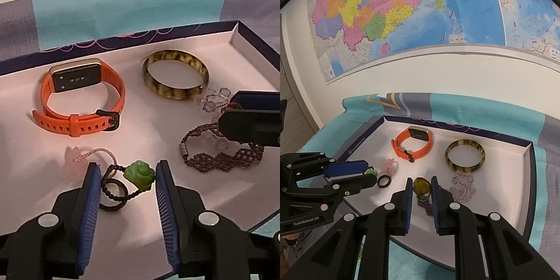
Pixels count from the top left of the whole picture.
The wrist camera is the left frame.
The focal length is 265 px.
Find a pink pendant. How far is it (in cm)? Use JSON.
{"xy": [77, 165], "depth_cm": 17.1}
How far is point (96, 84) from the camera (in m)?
0.229
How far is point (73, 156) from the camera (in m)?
0.174
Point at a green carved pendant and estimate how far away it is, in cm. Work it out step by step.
Location: (141, 175)
Edge pixels: (129, 165), (152, 184)
Size in the image = √((152 − 129)² + (184 − 165)²) = 30 px
True size ≈ 1.4 cm
Distance = focal length × true size ÷ size in the image = 265 × 1.4 ÷ 30 = 12.4 cm
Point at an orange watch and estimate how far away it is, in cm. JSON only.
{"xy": [82, 100], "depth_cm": 21.5}
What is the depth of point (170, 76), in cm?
24.4
